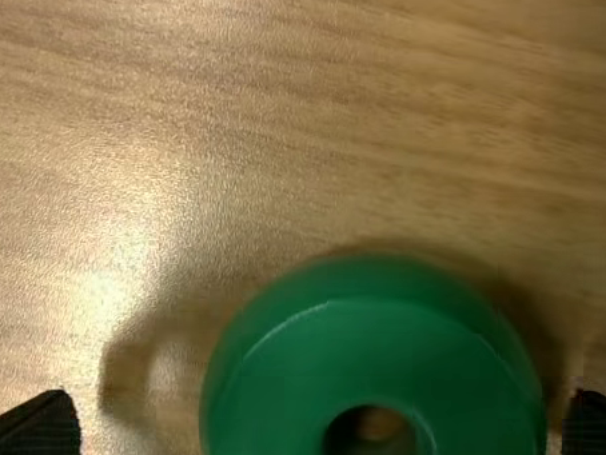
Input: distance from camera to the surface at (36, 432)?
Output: 78 mm
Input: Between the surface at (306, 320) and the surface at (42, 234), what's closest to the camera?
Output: the surface at (306, 320)
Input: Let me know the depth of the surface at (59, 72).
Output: 93 mm
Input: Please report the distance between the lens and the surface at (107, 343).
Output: 100 mm
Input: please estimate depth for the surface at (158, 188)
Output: 95 mm
